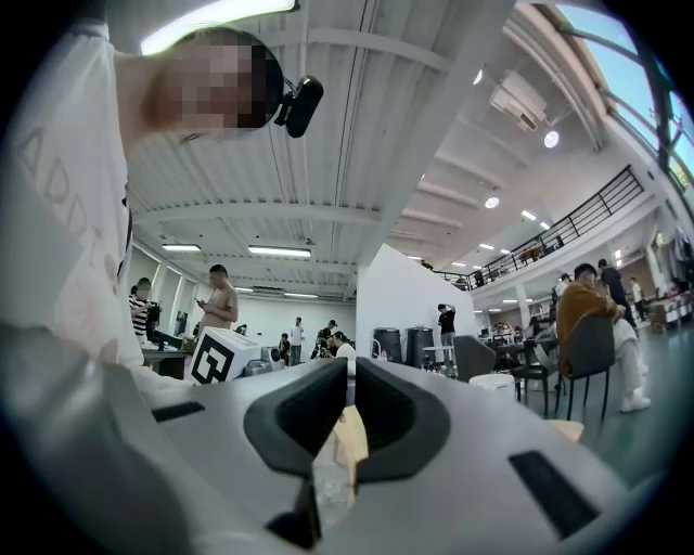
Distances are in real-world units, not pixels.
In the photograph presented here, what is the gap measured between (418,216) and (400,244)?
1.659 meters

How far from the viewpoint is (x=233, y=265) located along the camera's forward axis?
12.595ft

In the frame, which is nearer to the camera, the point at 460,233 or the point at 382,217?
the point at 382,217

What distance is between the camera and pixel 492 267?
5.825 metres

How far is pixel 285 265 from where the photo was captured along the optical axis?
3.810 meters

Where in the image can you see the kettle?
(496,382)

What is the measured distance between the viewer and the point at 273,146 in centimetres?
139.0

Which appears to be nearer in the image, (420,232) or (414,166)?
(414,166)

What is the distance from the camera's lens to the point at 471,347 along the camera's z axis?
3.370 feet

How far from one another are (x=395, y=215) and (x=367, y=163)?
0.768 m

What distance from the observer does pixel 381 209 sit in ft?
7.338

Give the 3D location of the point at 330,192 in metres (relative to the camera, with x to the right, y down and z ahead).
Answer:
(-0.263, -1.125, 2.031)

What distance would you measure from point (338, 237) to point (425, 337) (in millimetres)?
2879

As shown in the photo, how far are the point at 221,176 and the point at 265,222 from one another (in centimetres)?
105.0

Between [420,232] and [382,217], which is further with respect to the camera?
[420,232]

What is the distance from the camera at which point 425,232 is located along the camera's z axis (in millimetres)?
7170

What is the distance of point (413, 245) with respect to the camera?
25.156 ft

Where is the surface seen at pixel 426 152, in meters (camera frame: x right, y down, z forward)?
(0.709, -1.153, 1.219)
